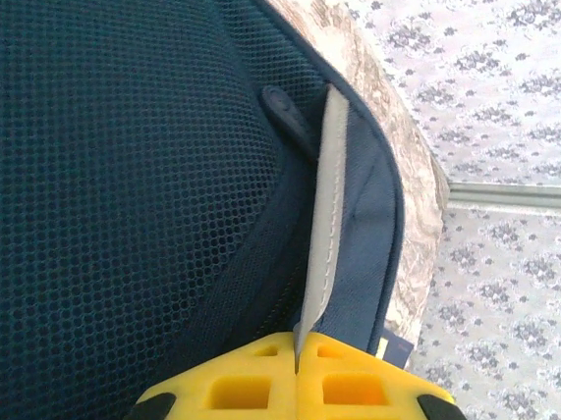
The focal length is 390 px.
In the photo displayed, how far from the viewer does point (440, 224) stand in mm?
740

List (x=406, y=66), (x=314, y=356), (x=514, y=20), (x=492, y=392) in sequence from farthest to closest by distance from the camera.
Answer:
(x=492, y=392)
(x=406, y=66)
(x=514, y=20)
(x=314, y=356)

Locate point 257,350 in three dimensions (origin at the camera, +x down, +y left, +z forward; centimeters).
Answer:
(2.9, 0.5, 8.0)

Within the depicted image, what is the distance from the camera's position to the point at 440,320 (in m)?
0.743

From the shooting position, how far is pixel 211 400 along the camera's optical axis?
0.066m

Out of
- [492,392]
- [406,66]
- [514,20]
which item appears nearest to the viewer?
[514,20]

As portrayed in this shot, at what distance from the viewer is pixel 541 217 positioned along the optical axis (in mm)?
713

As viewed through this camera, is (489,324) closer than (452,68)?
No

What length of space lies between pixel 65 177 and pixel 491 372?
771 mm

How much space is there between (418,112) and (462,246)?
324 mm

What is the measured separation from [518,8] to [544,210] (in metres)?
0.471

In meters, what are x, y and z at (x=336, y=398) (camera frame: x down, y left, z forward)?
(0.036, -0.011, 0.072)

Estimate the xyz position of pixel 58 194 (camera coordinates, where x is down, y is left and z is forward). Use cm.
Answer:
(-0.3, 4.7, 8.2)

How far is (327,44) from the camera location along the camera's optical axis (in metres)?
0.389

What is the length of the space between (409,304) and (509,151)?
302mm

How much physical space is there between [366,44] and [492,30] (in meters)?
0.135

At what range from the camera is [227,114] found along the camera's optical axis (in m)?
0.109

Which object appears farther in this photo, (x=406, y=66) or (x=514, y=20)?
(x=406, y=66)

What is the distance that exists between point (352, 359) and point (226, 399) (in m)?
0.025

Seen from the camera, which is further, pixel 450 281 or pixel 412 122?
pixel 450 281

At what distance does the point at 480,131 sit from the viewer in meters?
0.598

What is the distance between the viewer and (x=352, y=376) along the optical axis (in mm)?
71

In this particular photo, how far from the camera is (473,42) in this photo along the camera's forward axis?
0.434 m
